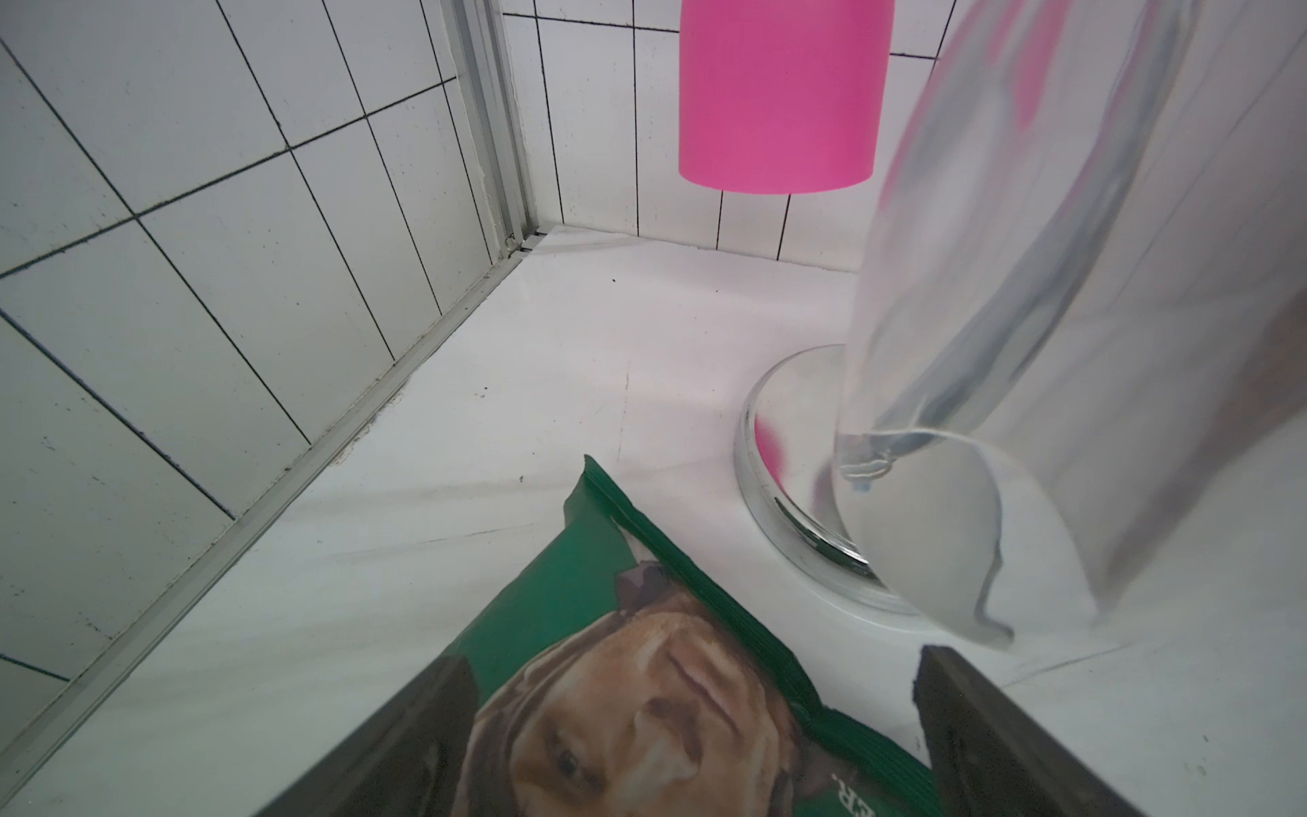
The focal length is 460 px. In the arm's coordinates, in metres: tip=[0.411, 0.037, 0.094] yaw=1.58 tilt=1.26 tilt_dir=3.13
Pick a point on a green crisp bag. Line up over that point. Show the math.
Green crisp bag: at (638, 638)
Spot straight below the gripper: (666, 712)
Offset right in the picture ≈ -0.008 m
Offset up in the picture ≈ 0.017 m
Picture right, in the arm's axes = (cos(yaw), sin(yaw)) = (cos(1.58), sin(1.58)) = (-0.009, 1.000)
Picture up, in the arm's axes = (-sin(yaw), cos(yaw)) = (-1.000, -0.009)
Move = offset right × picture right + offset up × picture up = -0.008 × (-0.009, 1.000) + 0.017 × (-1.000, -0.009) = (-0.017, -0.008) m
Target = tip + move = (0.411, 0.037) + (-0.017, -0.008) = (0.394, 0.029) m
Distance to move = √((-0.017)² + (-0.008)²) = 0.019 m
Lined up before moving (within 0.02 m)? 0.019 < 0.02, so yes
